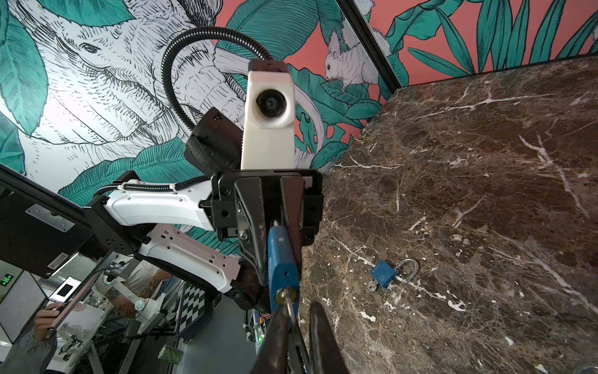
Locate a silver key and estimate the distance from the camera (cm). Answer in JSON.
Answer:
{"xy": [289, 302], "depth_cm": 9.2}

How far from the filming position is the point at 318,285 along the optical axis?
0.490 metres

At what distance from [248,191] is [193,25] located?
66.2 centimetres

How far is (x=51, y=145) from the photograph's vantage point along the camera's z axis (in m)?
0.576

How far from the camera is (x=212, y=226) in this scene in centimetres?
30.8

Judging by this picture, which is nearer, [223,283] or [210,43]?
[223,283]

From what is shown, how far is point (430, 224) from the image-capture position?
386mm

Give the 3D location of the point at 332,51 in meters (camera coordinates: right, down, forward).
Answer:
(0.125, -0.460, 0.721)

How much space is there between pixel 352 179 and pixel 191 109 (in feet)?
1.756

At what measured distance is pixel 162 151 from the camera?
2.154 feet

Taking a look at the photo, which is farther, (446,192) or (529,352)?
(446,192)

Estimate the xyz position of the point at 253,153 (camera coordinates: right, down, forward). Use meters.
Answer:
(-0.037, -0.033, 0.182)

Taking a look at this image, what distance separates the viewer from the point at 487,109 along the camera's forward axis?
44.3cm

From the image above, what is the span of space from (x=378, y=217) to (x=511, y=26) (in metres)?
0.463

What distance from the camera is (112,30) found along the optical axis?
1.769 feet

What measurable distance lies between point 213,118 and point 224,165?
2.02 inches

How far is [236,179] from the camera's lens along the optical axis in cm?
17.1

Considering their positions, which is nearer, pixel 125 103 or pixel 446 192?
pixel 446 192
